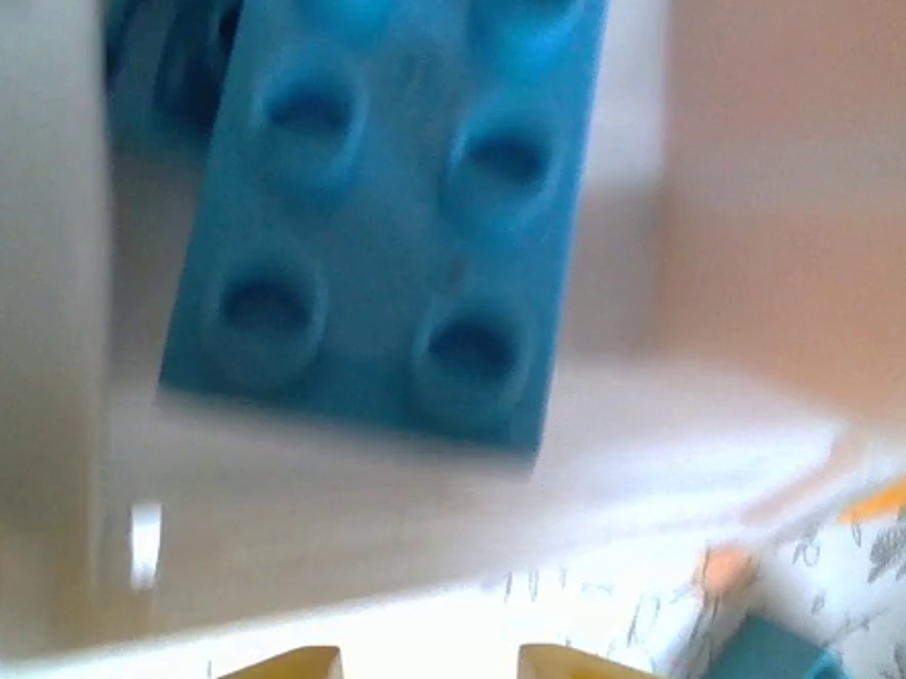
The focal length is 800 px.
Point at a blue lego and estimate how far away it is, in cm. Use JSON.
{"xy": [380, 247], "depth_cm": 6.5}
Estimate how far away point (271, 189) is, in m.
0.065
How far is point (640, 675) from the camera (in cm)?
8.0
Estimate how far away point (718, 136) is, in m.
0.135
